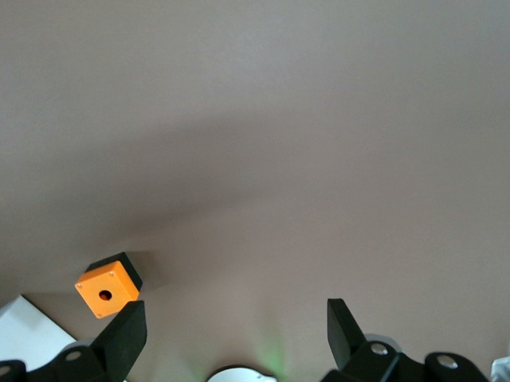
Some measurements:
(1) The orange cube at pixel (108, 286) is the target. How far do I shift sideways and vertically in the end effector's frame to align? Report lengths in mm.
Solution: 235 millimeters to the left; 140 millimeters down
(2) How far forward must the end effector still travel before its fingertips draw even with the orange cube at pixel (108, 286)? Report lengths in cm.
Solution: 34.0 centimeters
